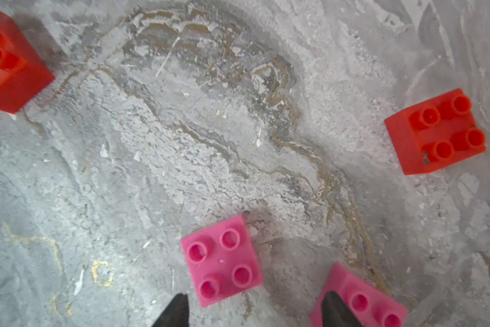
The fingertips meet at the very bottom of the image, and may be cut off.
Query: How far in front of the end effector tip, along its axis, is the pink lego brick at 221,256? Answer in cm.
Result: 2.7 cm
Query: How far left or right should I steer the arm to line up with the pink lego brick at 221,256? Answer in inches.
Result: left by 0.7 in
